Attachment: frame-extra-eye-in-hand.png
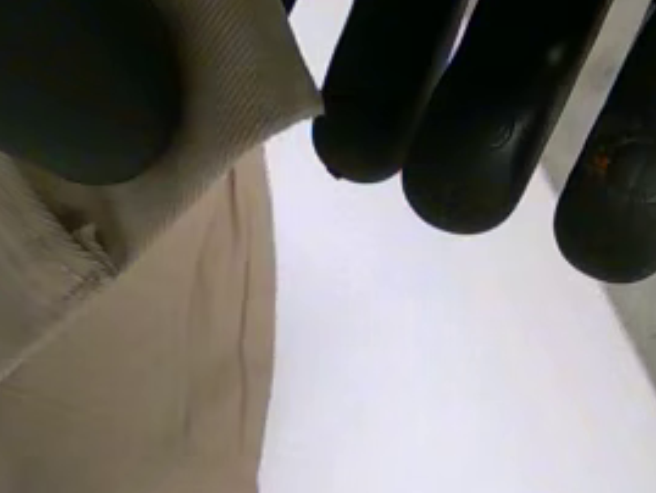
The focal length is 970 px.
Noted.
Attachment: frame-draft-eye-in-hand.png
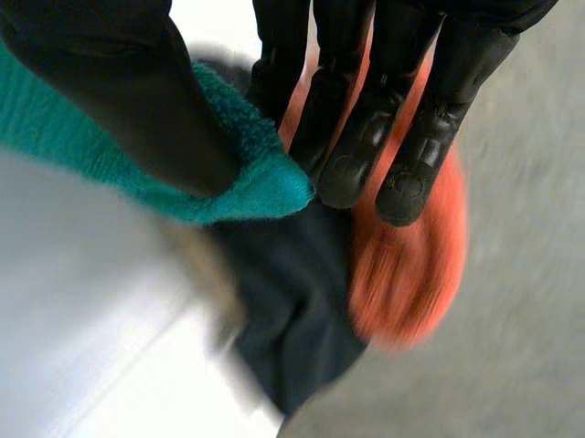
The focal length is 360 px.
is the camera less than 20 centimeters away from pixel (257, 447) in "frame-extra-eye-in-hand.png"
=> No.
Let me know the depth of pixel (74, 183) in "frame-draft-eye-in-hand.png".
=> That's 19.8 centimeters.
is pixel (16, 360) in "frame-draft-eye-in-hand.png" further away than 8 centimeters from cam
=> Yes.
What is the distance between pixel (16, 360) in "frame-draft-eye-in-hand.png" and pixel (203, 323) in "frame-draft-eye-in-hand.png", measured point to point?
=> Around 10.6 centimeters, point to point.
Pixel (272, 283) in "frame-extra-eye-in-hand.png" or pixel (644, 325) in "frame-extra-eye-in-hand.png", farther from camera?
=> Farther: pixel (644, 325) in "frame-extra-eye-in-hand.png"
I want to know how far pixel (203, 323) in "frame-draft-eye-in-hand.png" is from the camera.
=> It's 24.8 centimeters away.
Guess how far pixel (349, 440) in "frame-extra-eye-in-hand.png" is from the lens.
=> Around 43.6 centimeters.
